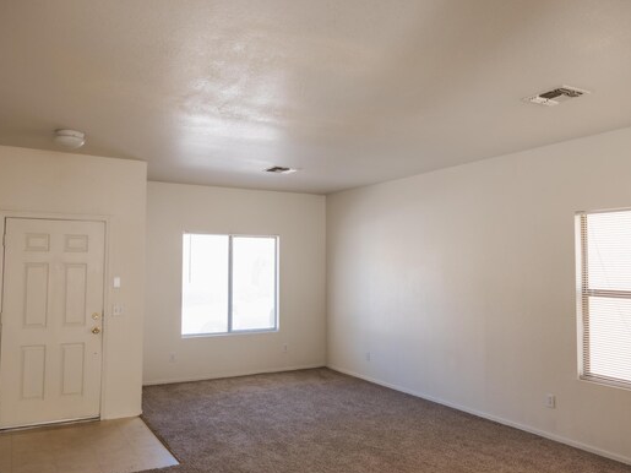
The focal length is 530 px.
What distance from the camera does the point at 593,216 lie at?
15.1 feet

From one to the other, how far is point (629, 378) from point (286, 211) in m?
4.96

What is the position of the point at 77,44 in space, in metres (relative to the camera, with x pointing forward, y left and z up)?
(2.74, 1.23, 0.99)

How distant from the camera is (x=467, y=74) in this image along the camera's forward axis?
123 inches

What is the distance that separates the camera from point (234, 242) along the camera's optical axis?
760 centimetres

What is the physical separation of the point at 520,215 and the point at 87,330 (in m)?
4.37

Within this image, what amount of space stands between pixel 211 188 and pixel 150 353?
2.36 m

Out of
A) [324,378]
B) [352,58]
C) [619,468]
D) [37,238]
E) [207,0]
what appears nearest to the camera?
[207,0]

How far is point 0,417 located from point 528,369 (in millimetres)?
4874

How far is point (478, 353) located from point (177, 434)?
10.1ft

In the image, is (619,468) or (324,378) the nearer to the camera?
(619,468)

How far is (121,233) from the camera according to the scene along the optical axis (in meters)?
5.44

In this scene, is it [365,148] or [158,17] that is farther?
[365,148]

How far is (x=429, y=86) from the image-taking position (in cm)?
333

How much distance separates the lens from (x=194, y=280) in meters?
7.28

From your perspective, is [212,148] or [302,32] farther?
[212,148]

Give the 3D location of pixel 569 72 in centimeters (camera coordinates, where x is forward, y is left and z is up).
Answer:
(311, -146, 94)

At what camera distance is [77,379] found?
5.15 metres

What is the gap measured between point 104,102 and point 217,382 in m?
4.39

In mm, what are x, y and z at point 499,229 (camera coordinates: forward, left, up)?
(5362, -1837, 67)

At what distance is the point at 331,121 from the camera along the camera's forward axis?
13.6ft

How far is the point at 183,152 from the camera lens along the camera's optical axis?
5.24m

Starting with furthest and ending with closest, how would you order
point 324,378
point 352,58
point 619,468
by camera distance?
point 324,378 > point 619,468 > point 352,58
